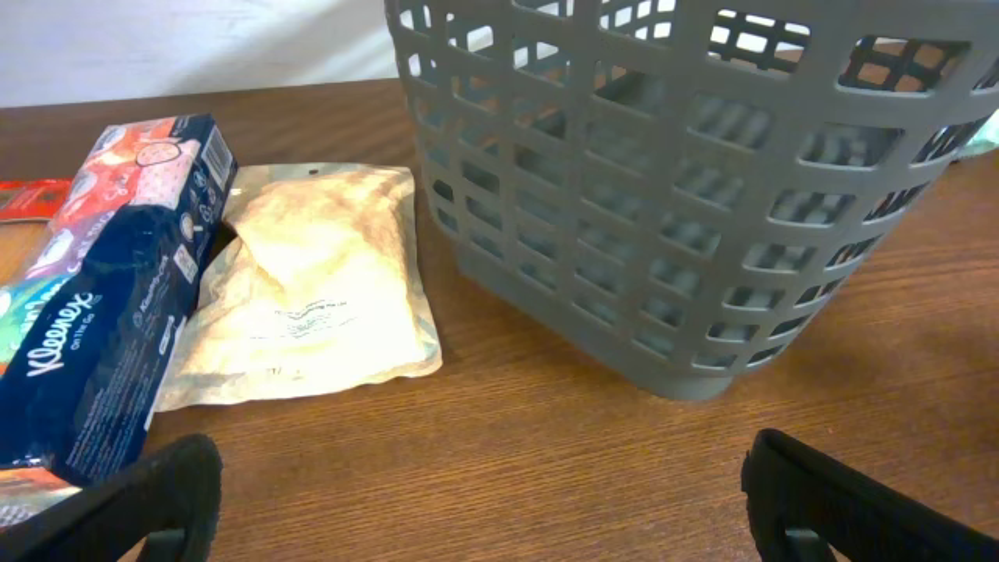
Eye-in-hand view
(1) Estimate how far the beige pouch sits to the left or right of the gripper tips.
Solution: Maybe 10.9 cm to the left.
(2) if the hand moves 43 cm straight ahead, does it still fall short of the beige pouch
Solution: No
